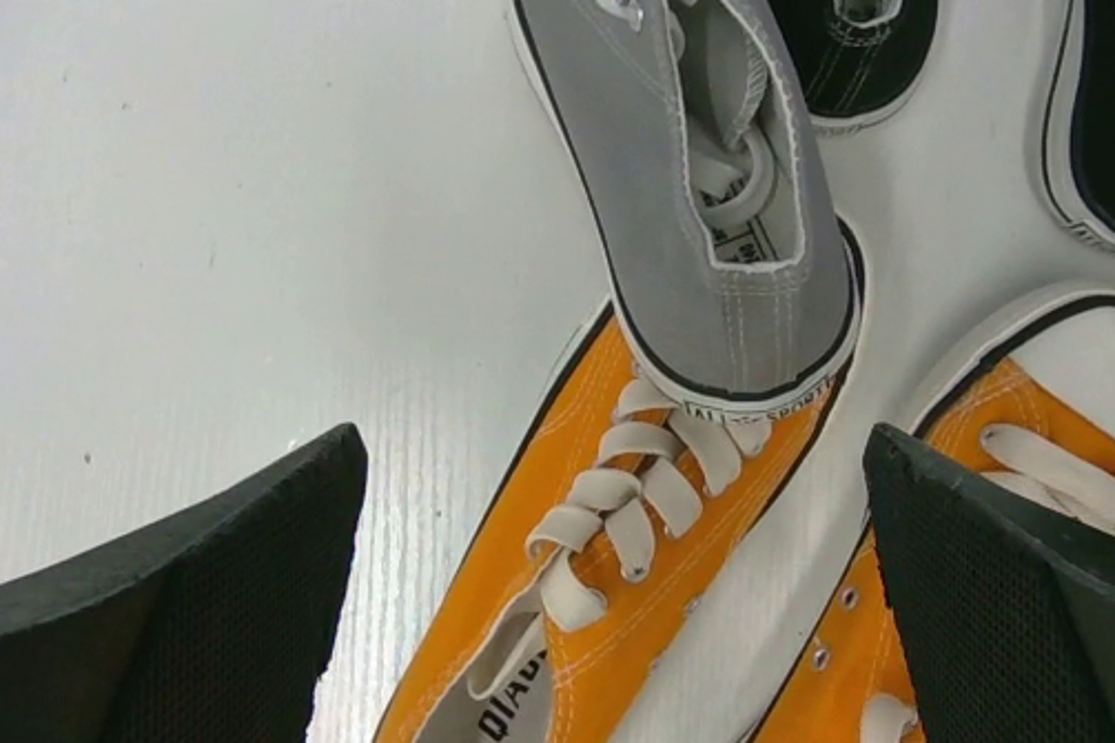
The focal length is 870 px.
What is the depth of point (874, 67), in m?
0.26
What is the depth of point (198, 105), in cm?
34.0
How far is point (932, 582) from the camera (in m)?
0.12
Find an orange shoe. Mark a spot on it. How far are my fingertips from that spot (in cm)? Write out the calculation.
Where the fingertips would meet: at (610, 446), depth ≈ 14.9 cm
Orange shoe: at (628, 497), depth ≈ 24.6 cm
Ahead = object depth − fingertip depth = 24.6 − 14.9 = 9.7 cm
Right of the fingertips ≈ 0.4 cm
Down from the fingertips ≈ 2.8 cm
Distance = √(ahead² + right² + down²) = √(9.7² + 0.4² + 2.8²) = 10.1 cm
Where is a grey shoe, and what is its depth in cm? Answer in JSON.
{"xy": [652, 49], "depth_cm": 23.7}
